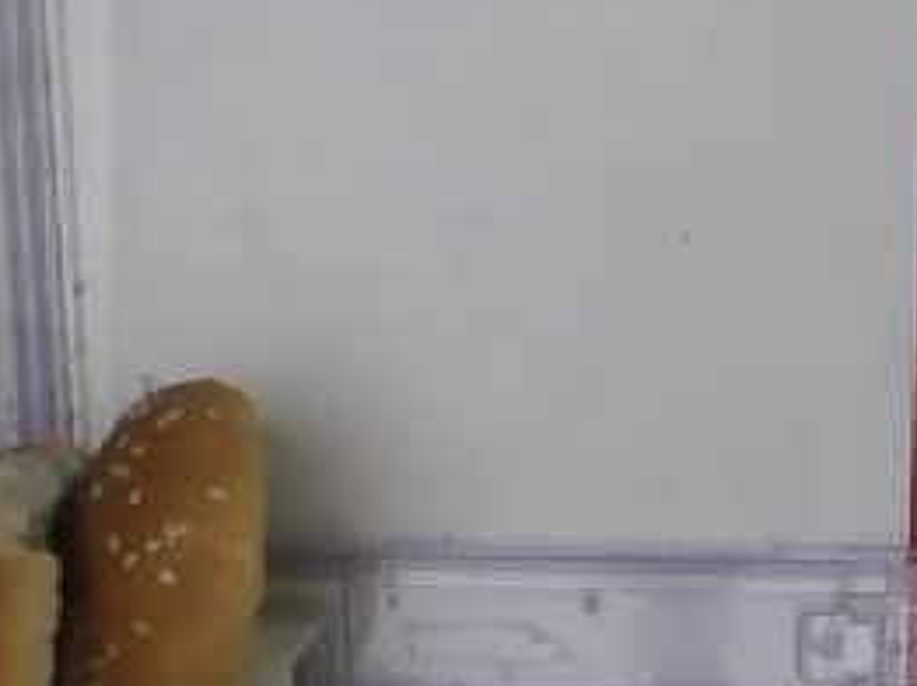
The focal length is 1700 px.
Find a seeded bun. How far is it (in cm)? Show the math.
Location: (166, 554)
Edges: (66, 627), (251, 640)
Size in pixels = sqrt((251 - 66)^2 + (640 - 627)^2) = 185 px
Physical size ≈ 2.7 cm
Depth = focal length * physical size / size in pixels = 1700 * 2.7 / 185 = 24.8 cm
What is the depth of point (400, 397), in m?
0.311
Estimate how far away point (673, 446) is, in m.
0.309
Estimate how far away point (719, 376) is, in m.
0.307
